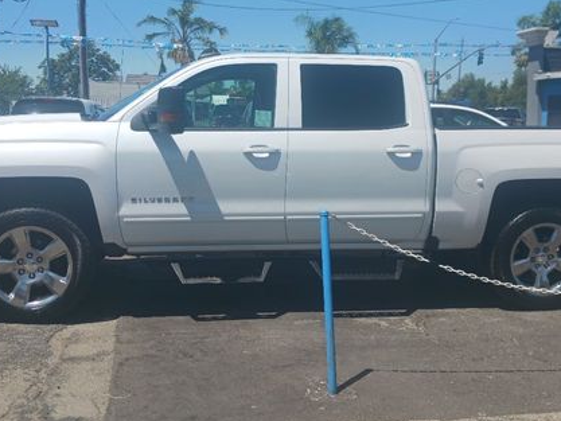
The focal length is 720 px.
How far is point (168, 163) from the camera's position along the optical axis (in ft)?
17.5

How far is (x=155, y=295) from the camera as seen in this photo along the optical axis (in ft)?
20.8

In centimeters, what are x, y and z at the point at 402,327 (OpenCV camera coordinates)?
(93, 89, 551)

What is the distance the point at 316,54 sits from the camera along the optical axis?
5.71m

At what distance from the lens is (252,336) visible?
5.24 m

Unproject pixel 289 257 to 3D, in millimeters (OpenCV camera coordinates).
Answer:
(74, 367, 5634)

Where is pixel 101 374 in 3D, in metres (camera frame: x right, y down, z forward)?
(-1.12, 1.03, 4.54)

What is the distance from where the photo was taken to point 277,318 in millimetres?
5695

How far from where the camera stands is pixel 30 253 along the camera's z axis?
5.40 metres

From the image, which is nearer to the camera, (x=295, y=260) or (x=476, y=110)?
(x=295, y=260)

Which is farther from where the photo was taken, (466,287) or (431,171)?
(466,287)

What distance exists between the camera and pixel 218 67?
5.59 meters

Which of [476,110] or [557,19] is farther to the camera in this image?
[557,19]

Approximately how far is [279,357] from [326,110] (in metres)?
1.94

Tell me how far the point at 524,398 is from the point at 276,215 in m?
2.20

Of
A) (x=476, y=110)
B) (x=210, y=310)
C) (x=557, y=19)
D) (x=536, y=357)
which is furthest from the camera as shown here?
(x=557, y=19)

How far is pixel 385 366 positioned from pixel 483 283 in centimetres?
232

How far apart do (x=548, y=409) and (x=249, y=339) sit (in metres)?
2.06

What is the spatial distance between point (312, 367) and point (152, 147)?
199 centimetres

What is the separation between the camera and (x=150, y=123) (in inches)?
210

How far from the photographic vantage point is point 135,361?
4746 mm

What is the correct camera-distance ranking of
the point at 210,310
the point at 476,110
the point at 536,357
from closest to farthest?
1. the point at 536,357
2. the point at 210,310
3. the point at 476,110

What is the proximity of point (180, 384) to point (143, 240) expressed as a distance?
1416 millimetres
